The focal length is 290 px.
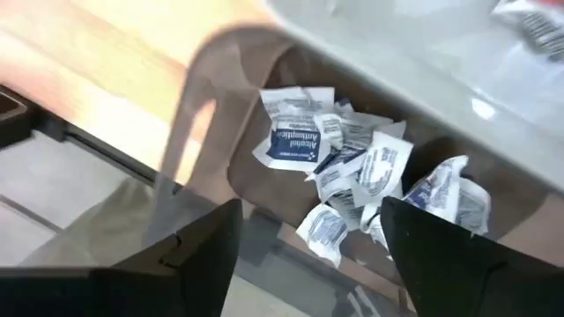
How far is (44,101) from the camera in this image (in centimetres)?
22.4

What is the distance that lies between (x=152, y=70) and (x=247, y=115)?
0.070 metres

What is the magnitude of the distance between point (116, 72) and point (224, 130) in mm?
85

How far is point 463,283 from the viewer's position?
2.51 inches

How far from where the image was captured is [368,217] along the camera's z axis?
0.174 meters

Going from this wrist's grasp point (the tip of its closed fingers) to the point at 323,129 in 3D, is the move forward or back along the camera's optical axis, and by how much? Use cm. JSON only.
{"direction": "forward", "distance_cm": 5.3}

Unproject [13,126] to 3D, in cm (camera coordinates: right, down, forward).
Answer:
(-20.0, -2.5, 20.9)

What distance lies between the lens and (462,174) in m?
0.165

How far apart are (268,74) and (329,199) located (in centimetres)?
8.4

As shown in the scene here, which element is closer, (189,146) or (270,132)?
(270,132)

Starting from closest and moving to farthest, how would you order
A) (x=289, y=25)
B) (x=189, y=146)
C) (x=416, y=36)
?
(x=289, y=25), (x=416, y=36), (x=189, y=146)

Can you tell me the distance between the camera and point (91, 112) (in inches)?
8.53

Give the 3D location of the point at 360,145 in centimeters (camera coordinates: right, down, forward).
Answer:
(4.3, -0.8, 15.9)

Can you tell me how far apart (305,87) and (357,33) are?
0.127 feet

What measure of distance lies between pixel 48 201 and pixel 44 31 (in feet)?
0.571

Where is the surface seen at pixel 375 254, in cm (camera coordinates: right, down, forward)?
(6.7, 6.9, 20.7)

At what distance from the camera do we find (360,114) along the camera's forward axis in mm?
159

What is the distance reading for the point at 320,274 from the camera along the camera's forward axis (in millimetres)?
231

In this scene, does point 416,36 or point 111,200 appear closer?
point 416,36

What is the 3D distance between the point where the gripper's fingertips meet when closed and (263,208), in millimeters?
109

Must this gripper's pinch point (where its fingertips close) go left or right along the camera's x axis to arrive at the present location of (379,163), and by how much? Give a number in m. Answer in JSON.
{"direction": "right", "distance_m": 0.040}

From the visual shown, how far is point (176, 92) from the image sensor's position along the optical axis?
0.190 metres

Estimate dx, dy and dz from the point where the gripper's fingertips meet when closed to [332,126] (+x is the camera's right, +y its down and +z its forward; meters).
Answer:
(0.017, -0.038, 0.051)

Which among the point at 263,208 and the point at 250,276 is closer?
the point at 263,208

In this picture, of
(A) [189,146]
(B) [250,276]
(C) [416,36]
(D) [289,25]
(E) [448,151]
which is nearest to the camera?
(D) [289,25]

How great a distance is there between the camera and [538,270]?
53 millimetres
